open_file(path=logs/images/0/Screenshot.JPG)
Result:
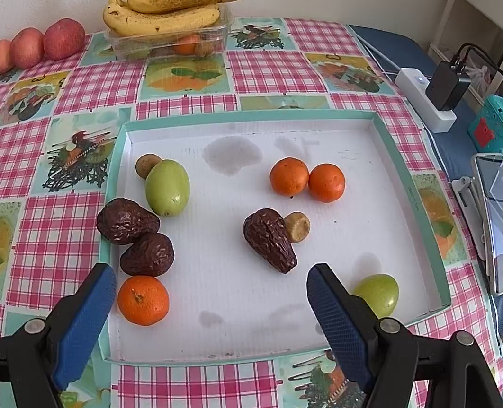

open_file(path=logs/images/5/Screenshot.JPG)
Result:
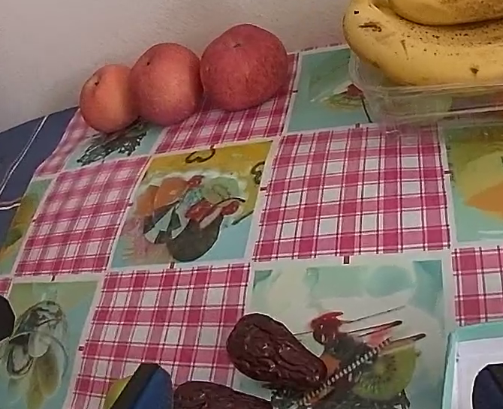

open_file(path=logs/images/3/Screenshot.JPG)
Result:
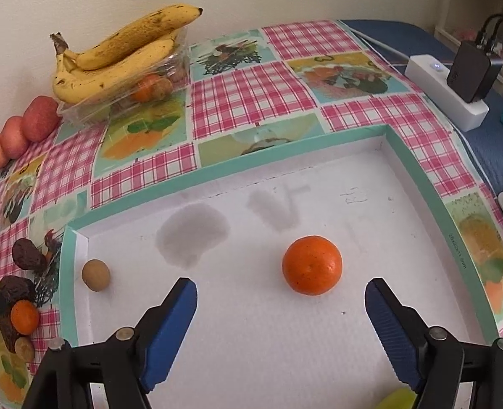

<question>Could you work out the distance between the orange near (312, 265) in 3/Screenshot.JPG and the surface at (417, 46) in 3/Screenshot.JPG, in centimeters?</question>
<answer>About 40.6 cm apart.</answer>
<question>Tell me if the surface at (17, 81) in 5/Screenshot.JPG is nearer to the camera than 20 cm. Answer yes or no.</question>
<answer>No.</answer>
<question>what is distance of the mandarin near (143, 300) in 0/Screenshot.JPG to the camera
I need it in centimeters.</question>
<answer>About 18.4 cm from the camera.</answer>
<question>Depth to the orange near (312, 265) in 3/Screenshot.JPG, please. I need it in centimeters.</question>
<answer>It's roughly 13.7 cm from the lens.</answer>
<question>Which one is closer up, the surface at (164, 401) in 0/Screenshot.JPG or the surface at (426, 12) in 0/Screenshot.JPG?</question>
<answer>The surface at (164, 401) in 0/Screenshot.JPG, I think.</answer>
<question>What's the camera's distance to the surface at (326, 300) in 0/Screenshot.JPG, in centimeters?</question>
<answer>It's roughly 9.6 cm from the lens.</answer>
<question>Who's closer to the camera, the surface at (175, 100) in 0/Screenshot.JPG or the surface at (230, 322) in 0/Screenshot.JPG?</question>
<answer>The surface at (230, 322) in 0/Screenshot.JPG is closer to the camera.</answer>
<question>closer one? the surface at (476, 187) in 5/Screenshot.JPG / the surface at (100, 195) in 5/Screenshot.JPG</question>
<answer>The nearer one is the surface at (476, 187) in 5/Screenshot.JPG.</answer>
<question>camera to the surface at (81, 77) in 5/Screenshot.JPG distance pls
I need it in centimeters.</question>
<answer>Approximately 52.9 cm.</answer>
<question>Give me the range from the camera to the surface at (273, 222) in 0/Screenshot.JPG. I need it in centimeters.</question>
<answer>The camera is 22.5 cm from the surface at (273, 222) in 0/Screenshot.JPG.</answer>
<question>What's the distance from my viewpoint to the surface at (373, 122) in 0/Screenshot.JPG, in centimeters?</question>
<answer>I'd estimate 31.4 cm.</answer>
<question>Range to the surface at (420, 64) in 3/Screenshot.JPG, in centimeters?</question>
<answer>It's about 22.6 cm away.</answer>
